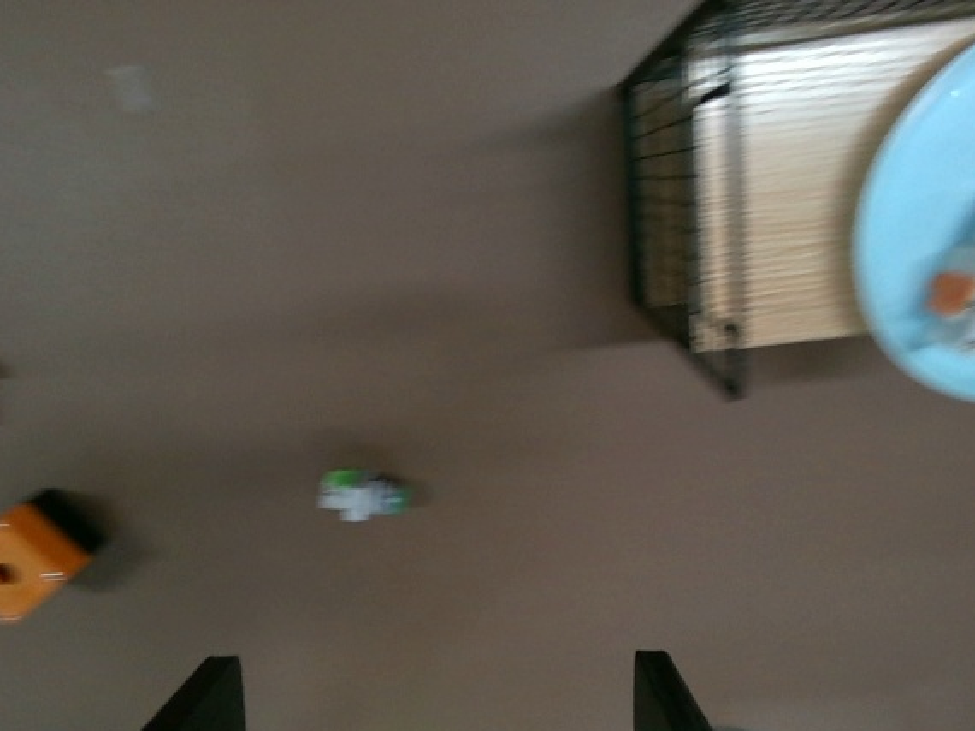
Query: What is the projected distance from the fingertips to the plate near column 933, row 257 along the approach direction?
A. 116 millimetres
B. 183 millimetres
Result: B.
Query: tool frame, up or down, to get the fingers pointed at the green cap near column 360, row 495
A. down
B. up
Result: A.
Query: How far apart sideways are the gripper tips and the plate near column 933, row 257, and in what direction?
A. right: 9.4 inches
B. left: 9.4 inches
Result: A.
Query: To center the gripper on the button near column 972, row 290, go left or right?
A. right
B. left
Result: A.
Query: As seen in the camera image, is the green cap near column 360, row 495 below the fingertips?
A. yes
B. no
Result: B.
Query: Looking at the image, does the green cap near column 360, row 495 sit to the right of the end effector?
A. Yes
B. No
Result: B.
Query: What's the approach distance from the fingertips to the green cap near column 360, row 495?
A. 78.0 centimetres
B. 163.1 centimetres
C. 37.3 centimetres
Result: C.
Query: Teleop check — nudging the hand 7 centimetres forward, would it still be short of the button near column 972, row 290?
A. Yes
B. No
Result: A.
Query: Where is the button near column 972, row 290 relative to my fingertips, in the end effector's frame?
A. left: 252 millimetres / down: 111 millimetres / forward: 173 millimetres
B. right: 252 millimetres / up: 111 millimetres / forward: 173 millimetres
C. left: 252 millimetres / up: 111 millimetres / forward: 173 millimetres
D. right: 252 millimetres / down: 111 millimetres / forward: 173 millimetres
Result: B.
